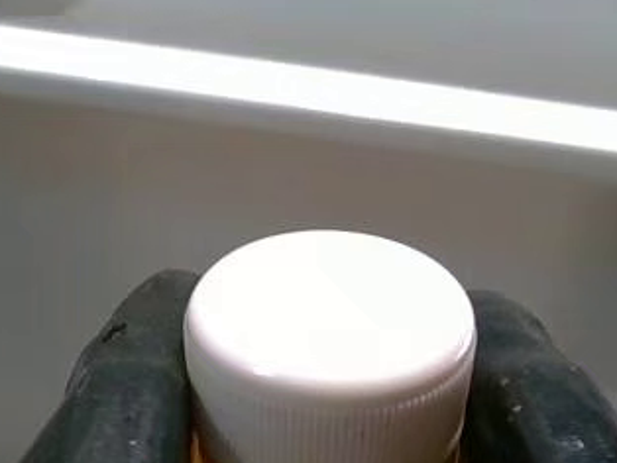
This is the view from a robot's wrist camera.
Determine whether pixel (441, 403) is positioned at a distance of less than 3.6 centimetres from the camera.
A) No
B) Yes
=> A)
Pixel (588, 128) vs pixel (274, 240), which is nearer the lens?
A) pixel (274, 240)
B) pixel (588, 128)
=> A)
Now find how far pixel (140, 387) is from pixel (293, 244).
A) 5.0 centimetres
B) 2.5 centimetres
C) 20.2 centimetres
D) 10.1 centimetres
=> B)
Give me the depth of pixel (317, 299).
A) 7.7 centimetres
B) 36.6 centimetres
C) 16.7 centimetres
=> A)
distance pixel (588, 128) and pixel (317, 299)
A) 7.1 centimetres
B) 15.2 centimetres
=> B)
Quick check: how far is pixel (441, 403) from pixel (274, 240)?
A) 2.6 centimetres
B) 1.5 centimetres
=> A)
is the camera less than 10 centimetres away from pixel (140, 387)
A) No
B) Yes
=> B)
